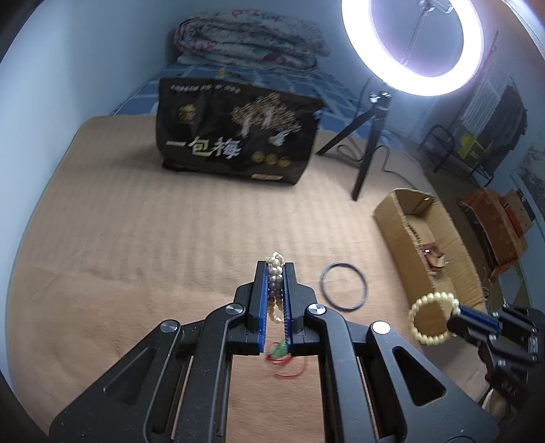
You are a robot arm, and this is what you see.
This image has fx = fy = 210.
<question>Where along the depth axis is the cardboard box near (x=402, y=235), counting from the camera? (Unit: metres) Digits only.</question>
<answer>0.268</answer>
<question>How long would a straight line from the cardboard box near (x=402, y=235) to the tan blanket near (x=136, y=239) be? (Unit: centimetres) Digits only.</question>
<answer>36.5</answer>
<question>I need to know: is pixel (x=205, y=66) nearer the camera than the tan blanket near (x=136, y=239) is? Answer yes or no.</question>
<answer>no</answer>
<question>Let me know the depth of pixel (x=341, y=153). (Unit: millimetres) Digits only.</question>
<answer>458</answer>
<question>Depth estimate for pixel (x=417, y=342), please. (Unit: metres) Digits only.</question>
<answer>0.211</answer>
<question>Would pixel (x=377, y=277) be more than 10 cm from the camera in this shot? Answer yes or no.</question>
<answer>yes</answer>
